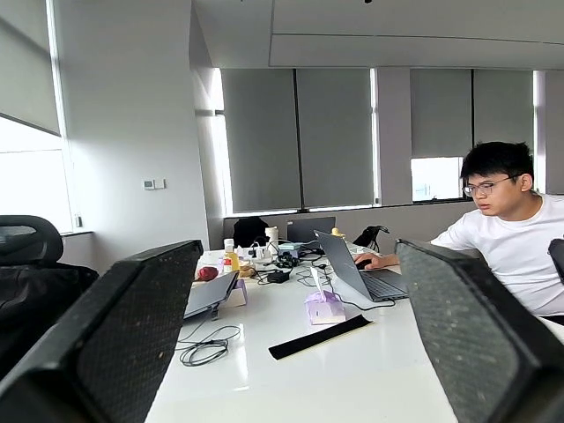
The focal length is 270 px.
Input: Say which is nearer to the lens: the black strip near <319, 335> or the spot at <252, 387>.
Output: the spot at <252, 387>
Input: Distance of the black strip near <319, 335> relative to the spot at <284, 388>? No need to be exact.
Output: 0.19 m
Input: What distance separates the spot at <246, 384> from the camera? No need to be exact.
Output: 0.50 m
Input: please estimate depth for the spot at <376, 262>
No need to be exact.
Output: 1.23 m
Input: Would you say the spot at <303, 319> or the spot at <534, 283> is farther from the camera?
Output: the spot at <534, 283>
